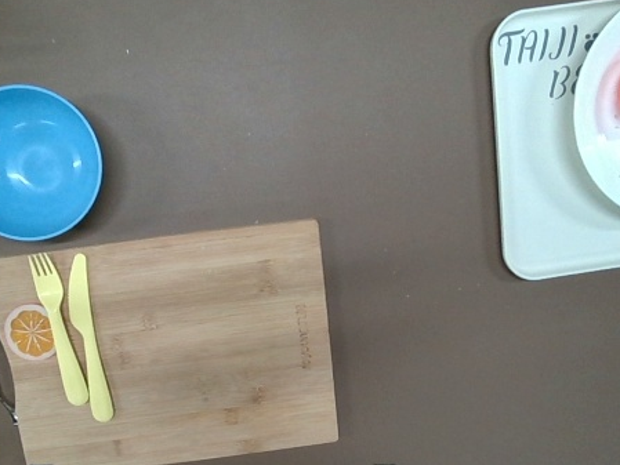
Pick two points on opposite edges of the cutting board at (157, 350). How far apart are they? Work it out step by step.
Physical size ≈ 32.3 cm
Endpoints: (11, 369), (328, 330)
Apparent size = sqrt((328 - 11)^2 + (369 - 330)^2) = 319 px
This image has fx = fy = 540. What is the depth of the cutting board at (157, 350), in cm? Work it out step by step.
Depth = focal length * physical size / apparent size = 540 * 32.3 / 319 = 54.7 cm
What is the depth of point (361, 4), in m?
0.507
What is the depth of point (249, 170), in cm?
52.8
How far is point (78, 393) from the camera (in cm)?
54.1
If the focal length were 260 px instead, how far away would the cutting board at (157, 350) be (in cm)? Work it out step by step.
Depth = focal length * physical size / apparent size = 260 * 32.3 / 319 = 26.3 cm
